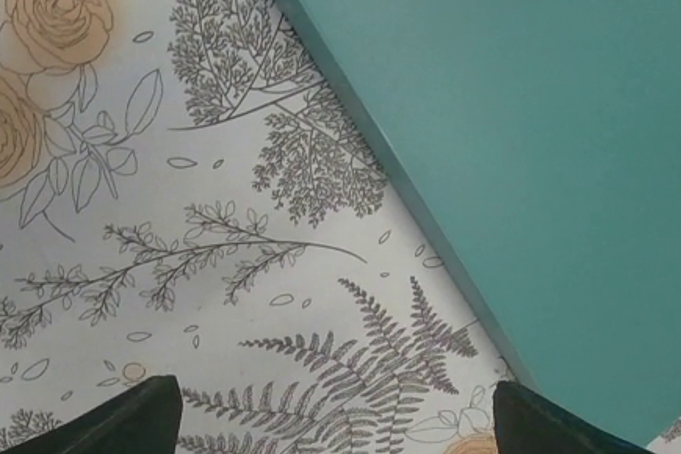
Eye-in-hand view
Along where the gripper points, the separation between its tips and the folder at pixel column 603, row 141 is 0.110 m.
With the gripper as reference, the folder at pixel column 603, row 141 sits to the right.
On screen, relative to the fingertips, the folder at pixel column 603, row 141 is higher.
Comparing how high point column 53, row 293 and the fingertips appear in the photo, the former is higher.
